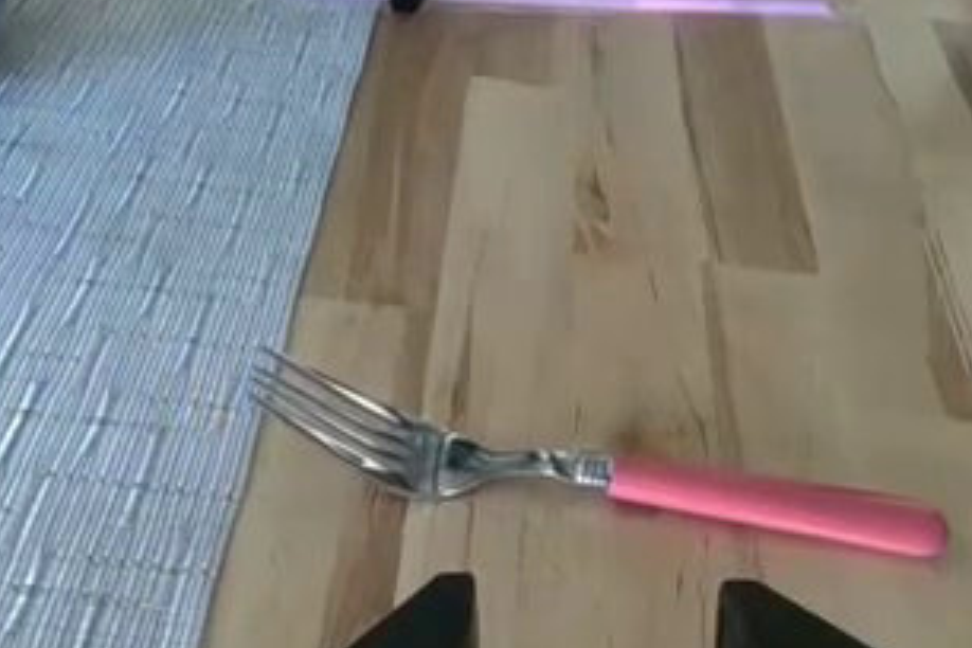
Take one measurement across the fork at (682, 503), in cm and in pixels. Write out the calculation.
Real size ≈ 19.1 cm
Edge pixels: (259, 404), (918, 558)
Size in pixels = sqrt((918 - 259)^2 + (558 - 404)^2) = 677 px
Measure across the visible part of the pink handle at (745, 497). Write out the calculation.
Real size ≈ 9.3 cm
Edge pixels: (614, 474), (945, 534)
Size in pixels = sqrt((945 - 614)^2 + (534 - 474)^2) = 336 px
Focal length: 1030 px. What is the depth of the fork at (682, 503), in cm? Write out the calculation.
Depth = focal length * real size / size in pixels = 1030 * 19.1 / 677 = 29.1 cm
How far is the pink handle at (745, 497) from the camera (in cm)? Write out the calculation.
Depth = focal length * real size / size in pixels = 1030 * 9.3 / 336 = 28.5 cm
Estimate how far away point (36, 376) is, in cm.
29.2
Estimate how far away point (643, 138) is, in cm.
41.0
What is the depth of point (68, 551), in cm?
25.6
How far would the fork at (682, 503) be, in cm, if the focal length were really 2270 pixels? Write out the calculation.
Depth = focal length * real size / size in pixels = 2270 * 19.1 / 677 = 64.0 cm
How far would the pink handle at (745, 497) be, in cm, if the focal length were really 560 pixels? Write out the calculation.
Depth = focal length * real size / size in pixels = 560 * 9.3 / 336 = 15.5 cm
